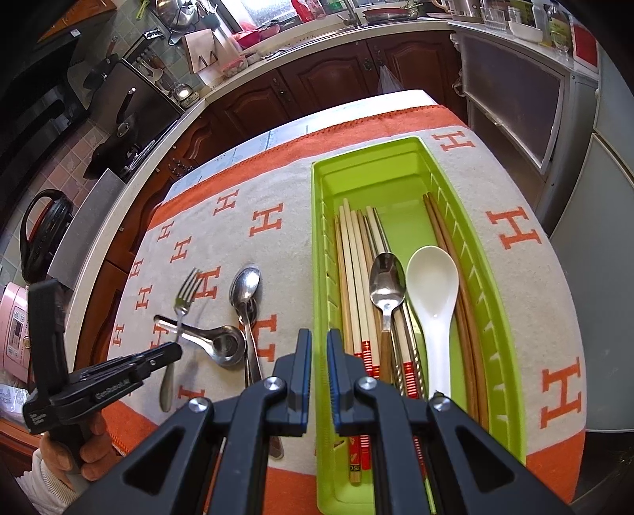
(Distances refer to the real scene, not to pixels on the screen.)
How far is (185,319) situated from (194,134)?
82.9cm

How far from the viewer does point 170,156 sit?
63.9 cm

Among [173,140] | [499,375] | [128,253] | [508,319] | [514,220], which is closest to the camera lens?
[499,375]

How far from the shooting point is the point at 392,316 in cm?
17.1

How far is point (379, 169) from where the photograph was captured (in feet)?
0.777

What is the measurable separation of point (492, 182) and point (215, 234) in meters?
0.363

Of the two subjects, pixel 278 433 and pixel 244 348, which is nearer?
pixel 278 433

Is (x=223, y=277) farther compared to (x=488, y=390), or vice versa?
(x=223, y=277)

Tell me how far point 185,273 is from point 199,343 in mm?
136

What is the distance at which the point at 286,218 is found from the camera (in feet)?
0.925

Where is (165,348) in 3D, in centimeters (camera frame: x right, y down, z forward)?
(-14.7, 7.3, 19.2)

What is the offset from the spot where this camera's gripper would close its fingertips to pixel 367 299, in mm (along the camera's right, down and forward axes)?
(38, -16, 58)

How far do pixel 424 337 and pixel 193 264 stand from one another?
30.7 centimetres

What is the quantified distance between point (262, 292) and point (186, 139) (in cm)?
82.2

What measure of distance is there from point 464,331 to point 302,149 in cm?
33.7

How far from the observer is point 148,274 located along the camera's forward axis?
14.65 inches

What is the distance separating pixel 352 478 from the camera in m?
0.123

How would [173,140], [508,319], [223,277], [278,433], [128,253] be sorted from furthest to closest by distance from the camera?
1. [173,140]
2. [128,253]
3. [223,277]
4. [508,319]
5. [278,433]

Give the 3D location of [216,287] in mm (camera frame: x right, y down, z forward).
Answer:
(-122, 16, 275)

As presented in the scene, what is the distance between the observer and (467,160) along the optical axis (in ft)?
0.725

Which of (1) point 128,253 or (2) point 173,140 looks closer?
(1) point 128,253

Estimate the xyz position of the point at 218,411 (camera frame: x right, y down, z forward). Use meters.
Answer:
(-0.034, 0.047, 0.068)

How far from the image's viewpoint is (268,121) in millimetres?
916

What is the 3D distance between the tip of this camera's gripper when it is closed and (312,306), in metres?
0.084

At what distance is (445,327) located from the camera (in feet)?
0.478

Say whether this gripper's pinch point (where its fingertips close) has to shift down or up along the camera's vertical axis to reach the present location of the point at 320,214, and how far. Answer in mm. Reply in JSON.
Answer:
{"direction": "up", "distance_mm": 88}

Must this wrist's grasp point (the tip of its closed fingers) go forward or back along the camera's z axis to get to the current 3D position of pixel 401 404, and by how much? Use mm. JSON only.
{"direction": "back", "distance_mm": 63}
